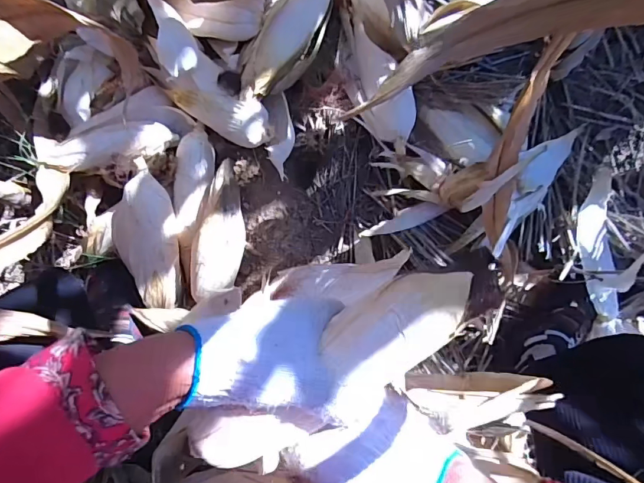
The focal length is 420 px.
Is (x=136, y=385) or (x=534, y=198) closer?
(x=136, y=385)

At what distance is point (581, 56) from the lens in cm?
68.4

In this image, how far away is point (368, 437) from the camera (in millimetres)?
287

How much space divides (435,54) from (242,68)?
0.844 feet

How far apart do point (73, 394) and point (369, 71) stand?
59.1 centimetres

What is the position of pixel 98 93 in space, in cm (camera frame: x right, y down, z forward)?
(-31.4, -20.7, 57.8)

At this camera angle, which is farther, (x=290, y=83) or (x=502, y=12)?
(x=290, y=83)

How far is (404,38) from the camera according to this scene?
21.66 inches

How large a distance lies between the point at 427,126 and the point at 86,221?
50.8 cm

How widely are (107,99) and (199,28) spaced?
6.37 inches

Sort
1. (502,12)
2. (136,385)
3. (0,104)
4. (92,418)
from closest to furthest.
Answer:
1. (92,418)
2. (136,385)
3. (502,12)
4. (0,104)

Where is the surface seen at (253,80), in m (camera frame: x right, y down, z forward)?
(-0.092, -0.210, 0.557)

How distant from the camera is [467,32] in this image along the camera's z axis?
0.435 meters

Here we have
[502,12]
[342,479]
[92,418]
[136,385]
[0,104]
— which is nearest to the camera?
[92,418]

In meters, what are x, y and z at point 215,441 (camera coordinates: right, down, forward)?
(-0.072, 0.135, 0.272)

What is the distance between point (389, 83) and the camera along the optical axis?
0.448 m

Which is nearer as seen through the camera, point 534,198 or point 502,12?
point 502,12

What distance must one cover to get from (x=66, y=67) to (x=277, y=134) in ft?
1.015

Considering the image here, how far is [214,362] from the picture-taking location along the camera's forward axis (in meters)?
0.234

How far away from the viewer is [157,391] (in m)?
0.230

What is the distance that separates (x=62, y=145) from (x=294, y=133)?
1.022 ft

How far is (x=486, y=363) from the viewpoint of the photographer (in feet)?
2.265

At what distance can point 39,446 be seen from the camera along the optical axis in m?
0.195
